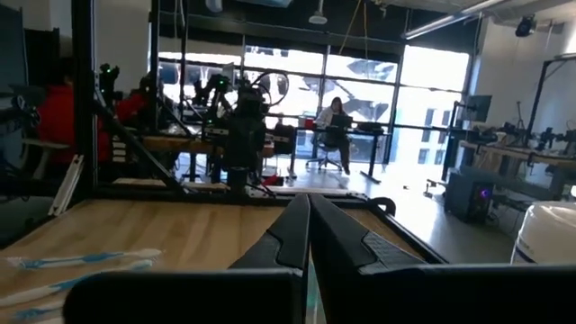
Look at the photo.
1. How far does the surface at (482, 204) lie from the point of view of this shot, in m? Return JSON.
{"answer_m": 2.989}
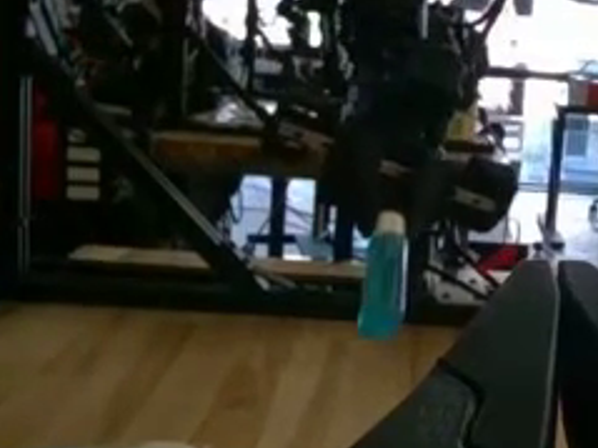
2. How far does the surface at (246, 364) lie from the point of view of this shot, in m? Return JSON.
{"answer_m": 0.679}
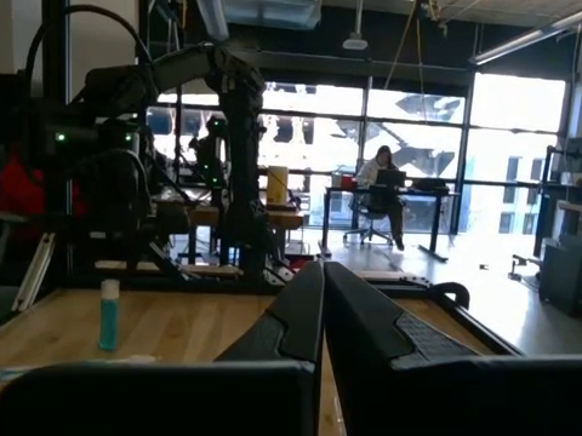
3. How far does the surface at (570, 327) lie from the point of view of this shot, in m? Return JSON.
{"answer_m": 2.617}
